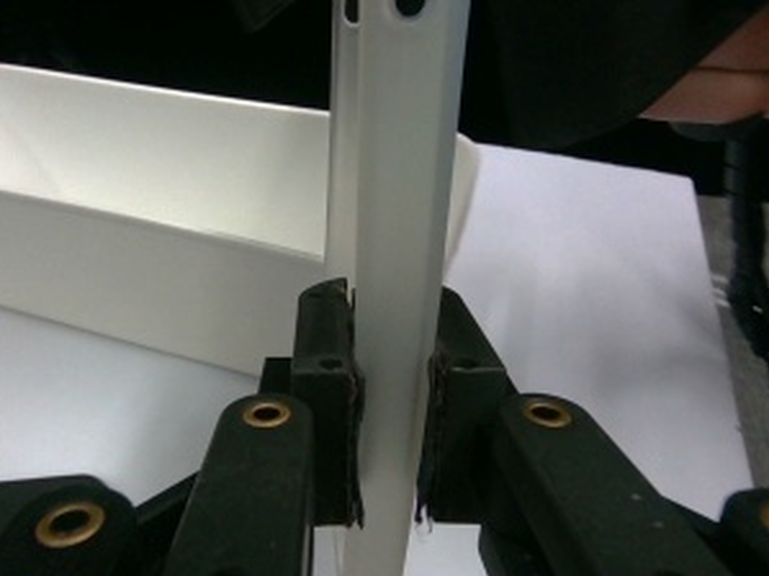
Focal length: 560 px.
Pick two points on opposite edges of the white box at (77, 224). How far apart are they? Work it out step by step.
Real span ~ 12.5 cm
Opposite edges: (63, 322), (98, 80)
Apparent span = sqrt((98 - 63)**2 + (322 - 80)**2) = 245 px
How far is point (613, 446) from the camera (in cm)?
6.7
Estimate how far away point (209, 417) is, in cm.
26.0
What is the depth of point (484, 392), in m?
0.079
